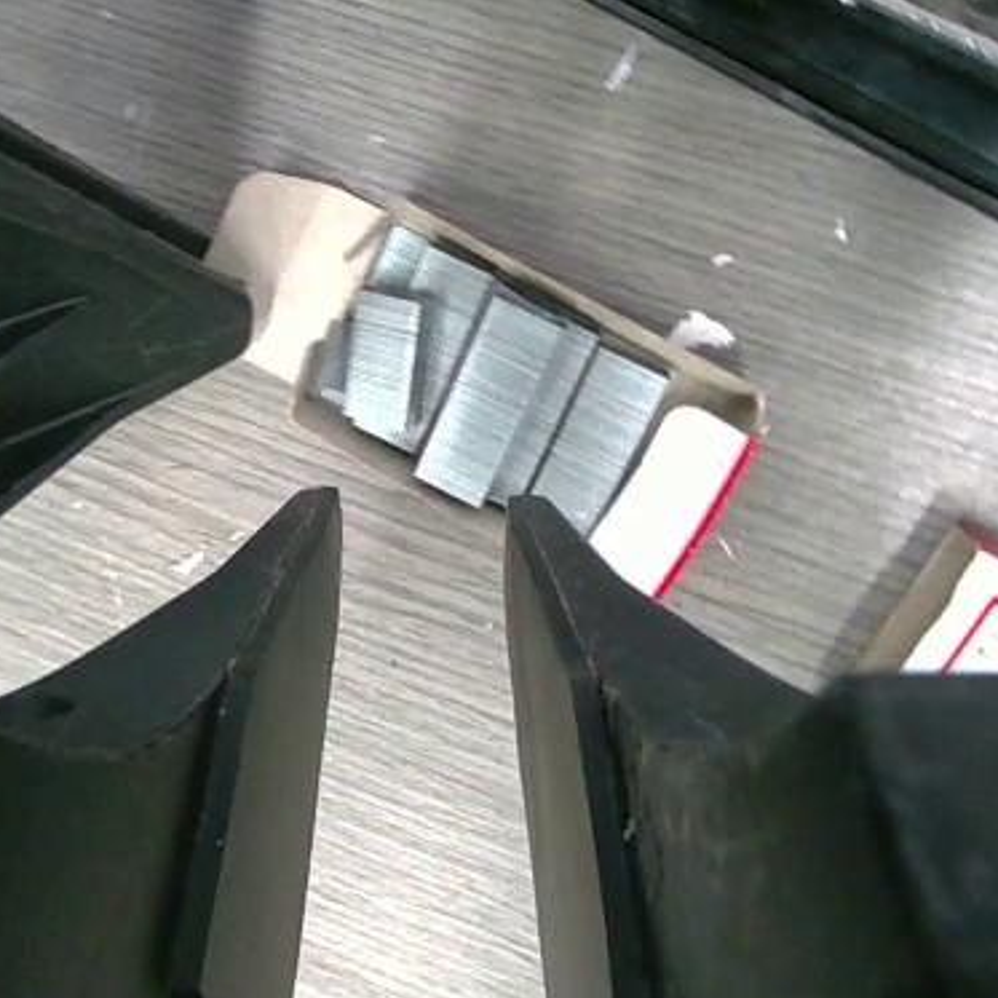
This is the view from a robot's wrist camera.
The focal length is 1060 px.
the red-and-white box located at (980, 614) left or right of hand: Right
